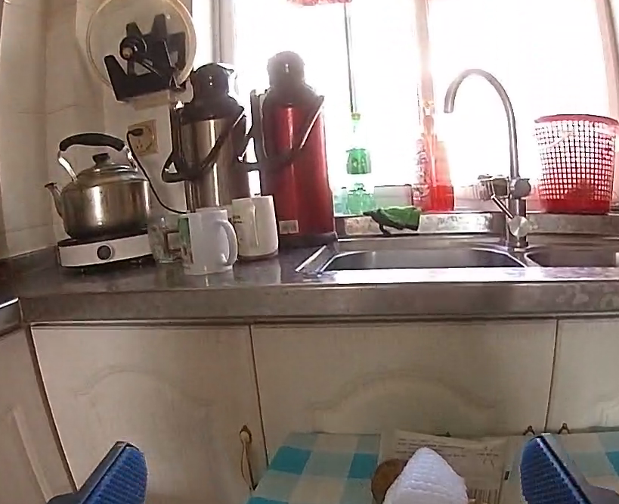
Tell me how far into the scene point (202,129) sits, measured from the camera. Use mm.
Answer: 938mm or so.
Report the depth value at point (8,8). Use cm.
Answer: I'd estimate 87.6cm.
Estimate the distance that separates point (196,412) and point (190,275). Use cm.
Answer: My estimate is 20.9cm.
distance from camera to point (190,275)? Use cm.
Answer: Estimated at 70.0cm.
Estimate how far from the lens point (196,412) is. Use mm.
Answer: 643mm or so.
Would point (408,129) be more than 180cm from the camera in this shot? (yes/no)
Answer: No.
